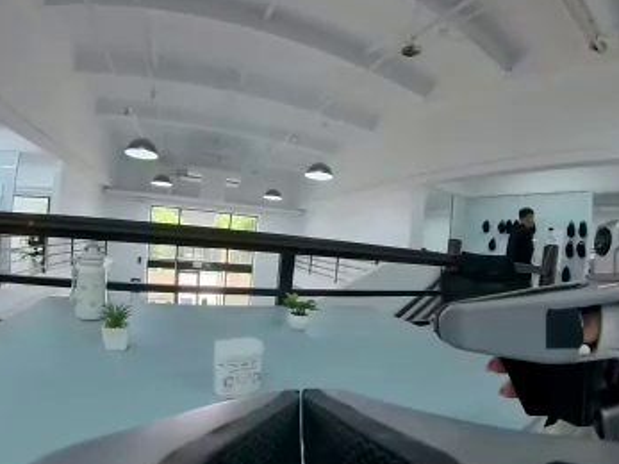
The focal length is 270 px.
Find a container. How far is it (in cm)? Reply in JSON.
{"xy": [238, 364], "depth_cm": 36.7}
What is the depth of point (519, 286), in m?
1.355
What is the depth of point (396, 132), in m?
4.621
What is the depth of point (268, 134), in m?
5.213
